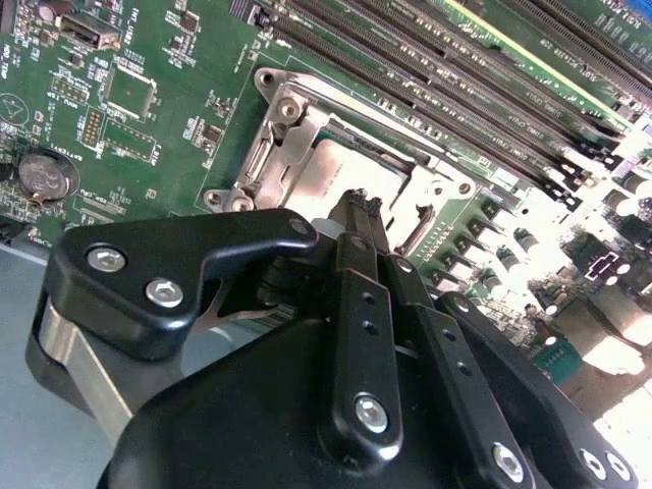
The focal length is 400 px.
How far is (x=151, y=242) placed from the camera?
0.081 m

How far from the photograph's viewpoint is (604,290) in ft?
0.659

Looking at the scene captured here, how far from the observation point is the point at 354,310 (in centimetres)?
8.6

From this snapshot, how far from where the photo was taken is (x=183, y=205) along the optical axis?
0.180 m

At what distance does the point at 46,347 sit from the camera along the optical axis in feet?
0.248

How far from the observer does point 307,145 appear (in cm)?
15.8

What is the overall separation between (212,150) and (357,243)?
0.261 ft

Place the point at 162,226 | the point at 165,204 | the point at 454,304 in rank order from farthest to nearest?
1. the point at 165,204
2. the point at 454,304
3. the point at 162,226

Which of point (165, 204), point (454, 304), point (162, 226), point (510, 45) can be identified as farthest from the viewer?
point (165, 204)

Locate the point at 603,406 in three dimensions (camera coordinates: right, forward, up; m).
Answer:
(0.138, 0.198, -0.082)

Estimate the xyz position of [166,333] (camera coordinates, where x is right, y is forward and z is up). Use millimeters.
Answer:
(-27, 68, -16)

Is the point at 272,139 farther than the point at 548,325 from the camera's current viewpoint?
No

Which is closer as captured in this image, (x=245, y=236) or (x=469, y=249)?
(x=245, y=236)

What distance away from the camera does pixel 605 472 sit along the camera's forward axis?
7.8 centimetres

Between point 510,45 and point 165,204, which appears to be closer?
point 510,45

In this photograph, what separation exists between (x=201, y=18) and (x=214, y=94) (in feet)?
0.085

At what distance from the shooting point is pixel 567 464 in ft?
0.256

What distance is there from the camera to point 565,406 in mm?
92

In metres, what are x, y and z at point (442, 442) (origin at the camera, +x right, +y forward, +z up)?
(0.021, 0.073, -0.037)

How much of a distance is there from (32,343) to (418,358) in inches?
3.15

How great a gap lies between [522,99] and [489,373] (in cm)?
10.8

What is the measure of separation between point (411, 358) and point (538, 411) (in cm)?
3.1

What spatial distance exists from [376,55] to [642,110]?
0.110 metres
